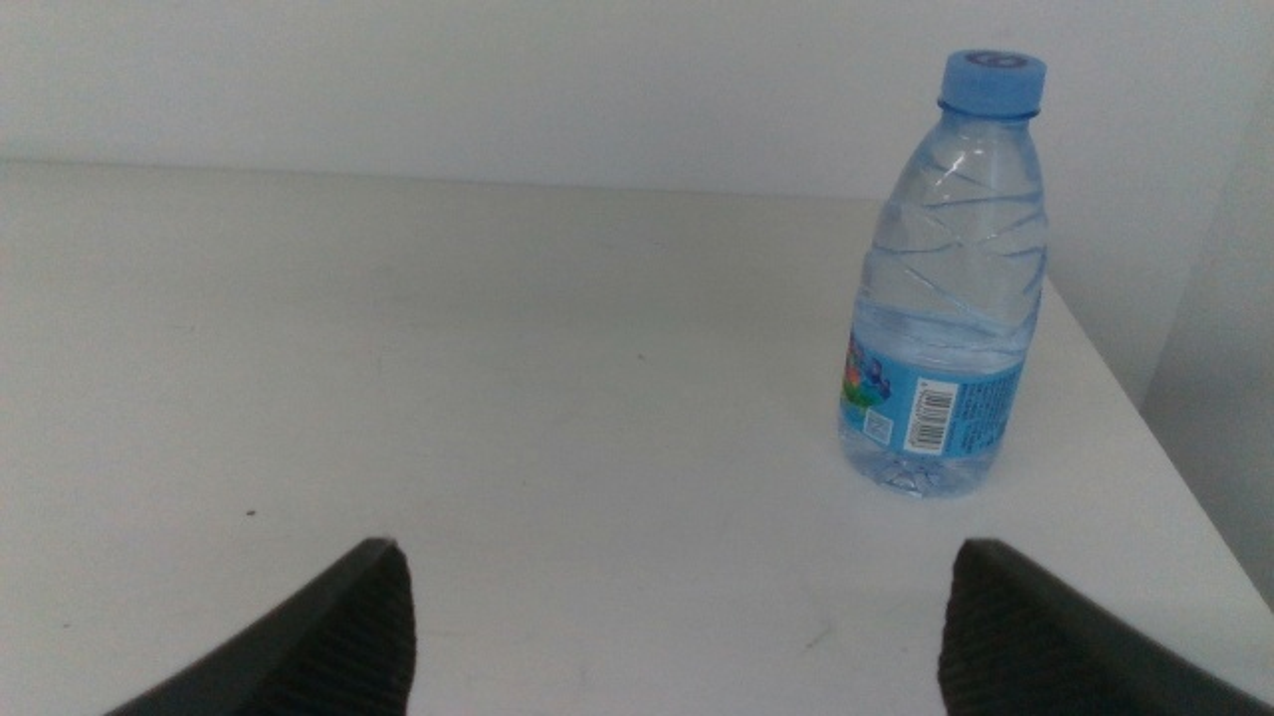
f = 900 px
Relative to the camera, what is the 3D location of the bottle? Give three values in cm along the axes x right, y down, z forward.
(11.0, -3.1, 31.4)
